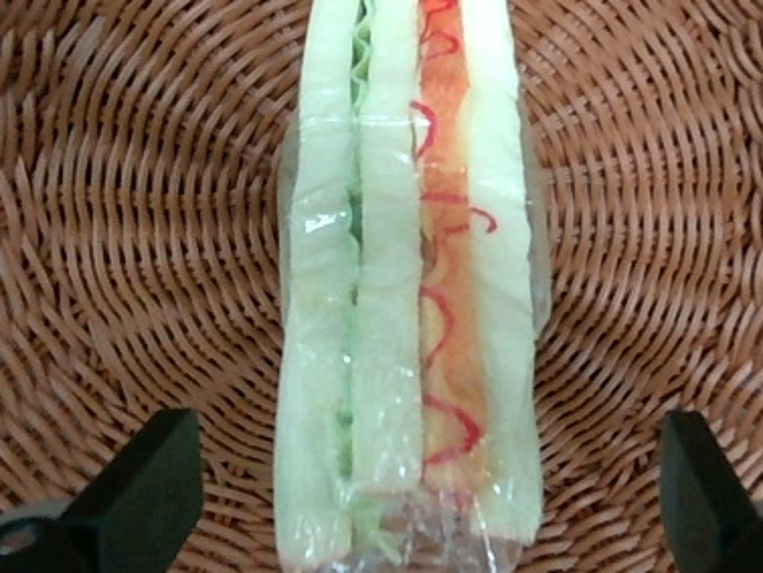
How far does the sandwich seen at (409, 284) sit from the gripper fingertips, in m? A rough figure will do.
0.04
